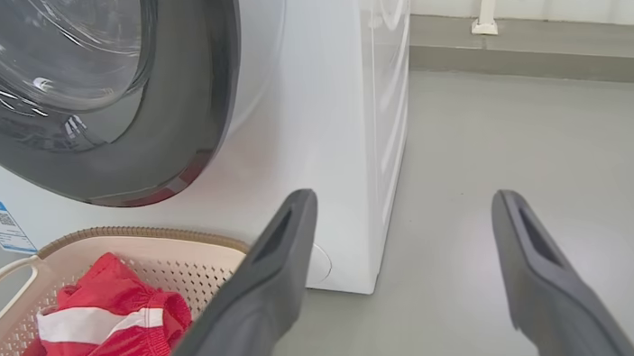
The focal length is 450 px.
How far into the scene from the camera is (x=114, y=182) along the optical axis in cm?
47.6

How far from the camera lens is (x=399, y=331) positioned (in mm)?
548

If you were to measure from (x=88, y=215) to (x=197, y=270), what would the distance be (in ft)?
0.56

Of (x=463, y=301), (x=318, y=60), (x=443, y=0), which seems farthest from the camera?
(x=443, y=0)

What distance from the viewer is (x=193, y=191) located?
52.7 centimetres

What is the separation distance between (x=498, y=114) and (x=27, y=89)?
2.637ft

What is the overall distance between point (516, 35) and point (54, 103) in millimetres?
1025

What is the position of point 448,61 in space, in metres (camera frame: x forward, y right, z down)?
(1.056, 0.326, -0.292)

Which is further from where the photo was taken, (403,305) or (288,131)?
(403,305)

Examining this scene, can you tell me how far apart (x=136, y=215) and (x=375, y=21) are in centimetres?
37.6

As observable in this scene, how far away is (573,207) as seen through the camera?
676mm

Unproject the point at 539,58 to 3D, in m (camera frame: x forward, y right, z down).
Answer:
(1.021, 0.557, -0.300)

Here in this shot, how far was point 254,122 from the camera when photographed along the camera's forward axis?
0.44 metres

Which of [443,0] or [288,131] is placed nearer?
[288,131]

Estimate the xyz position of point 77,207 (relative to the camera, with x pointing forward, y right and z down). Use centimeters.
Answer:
(60.9, -30.2, 3.5)

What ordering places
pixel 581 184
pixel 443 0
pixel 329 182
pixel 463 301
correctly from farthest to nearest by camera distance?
pixel 443 0 → pixel 581 184 → pixel 463 301 → pixel 329 182

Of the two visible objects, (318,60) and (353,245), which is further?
(353,245)

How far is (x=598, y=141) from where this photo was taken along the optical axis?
2.630 ft

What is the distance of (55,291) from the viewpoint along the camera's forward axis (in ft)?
1.82

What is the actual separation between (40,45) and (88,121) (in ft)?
0.36

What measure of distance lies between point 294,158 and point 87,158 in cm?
20.7

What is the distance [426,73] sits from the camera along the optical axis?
3.521ft

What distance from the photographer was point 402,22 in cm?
61.2
